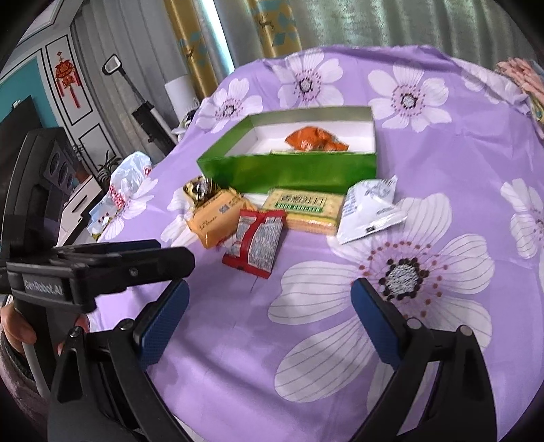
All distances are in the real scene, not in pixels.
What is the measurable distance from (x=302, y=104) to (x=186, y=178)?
39.9 centimetres

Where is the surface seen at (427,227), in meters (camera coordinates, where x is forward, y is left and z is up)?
(0.195, -0.180, -0.007)

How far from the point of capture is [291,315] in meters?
0.174

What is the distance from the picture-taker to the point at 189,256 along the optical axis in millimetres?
112

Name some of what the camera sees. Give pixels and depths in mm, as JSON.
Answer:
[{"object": "orange packet", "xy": [314, 139], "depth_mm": 312}, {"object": "green box", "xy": [289, 171], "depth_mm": 266}, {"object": "white plastic bag", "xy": [125, 185], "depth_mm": 691}, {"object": "yellow cracker pack", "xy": [307, 205], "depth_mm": 250}, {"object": "white pouch", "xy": [372, 211], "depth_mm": 191}, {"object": "orange-yellow pack", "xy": [217, 214], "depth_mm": 269}]

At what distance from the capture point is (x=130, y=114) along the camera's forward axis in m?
1.421

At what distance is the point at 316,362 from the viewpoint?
0.449 feet

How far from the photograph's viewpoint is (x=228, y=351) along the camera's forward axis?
15.9 centimetres

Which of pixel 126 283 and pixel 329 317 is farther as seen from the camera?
pixel 329 317

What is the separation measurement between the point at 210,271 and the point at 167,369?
0.417 ft

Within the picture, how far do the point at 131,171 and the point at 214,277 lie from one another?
0.787 m

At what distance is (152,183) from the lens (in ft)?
1.519

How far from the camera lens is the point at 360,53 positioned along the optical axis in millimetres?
388

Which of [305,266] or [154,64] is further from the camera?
[154,64]

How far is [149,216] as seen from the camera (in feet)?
1.186

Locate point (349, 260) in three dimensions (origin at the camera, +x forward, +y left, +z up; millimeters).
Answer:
(199, -77, -39)

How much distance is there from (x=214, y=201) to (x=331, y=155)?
0.172m
